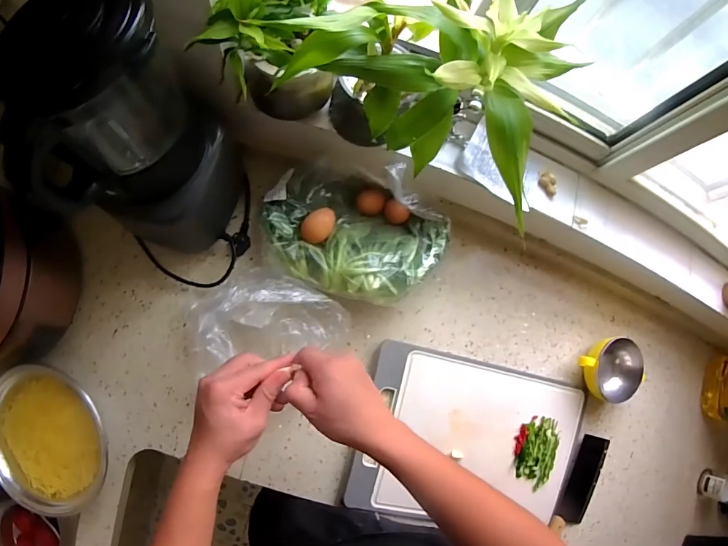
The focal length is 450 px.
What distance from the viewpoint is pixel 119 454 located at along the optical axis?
0.63 m

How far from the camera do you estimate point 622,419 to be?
0.78 metres

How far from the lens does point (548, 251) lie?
748mm

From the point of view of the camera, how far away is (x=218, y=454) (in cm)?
40.0

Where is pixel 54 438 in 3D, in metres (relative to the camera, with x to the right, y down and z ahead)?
(-0.503, 0.262, 0.570)

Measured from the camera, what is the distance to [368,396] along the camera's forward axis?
0.43 metres

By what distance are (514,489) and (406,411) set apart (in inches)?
10.42

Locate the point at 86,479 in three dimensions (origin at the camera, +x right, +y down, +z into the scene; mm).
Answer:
(-450, 330, 573)

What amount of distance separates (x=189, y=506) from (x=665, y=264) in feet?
2.74

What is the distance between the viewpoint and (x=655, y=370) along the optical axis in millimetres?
810

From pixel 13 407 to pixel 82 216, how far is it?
36.6 centimetres

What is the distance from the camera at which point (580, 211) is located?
2.214 ft

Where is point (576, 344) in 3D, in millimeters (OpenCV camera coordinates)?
(412, 128, 792)

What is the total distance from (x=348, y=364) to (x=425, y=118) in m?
0.24

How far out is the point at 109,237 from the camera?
70.8cm

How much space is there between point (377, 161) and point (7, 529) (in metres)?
1.15

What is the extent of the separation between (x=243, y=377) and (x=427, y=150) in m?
0.30

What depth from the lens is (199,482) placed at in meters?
0.38
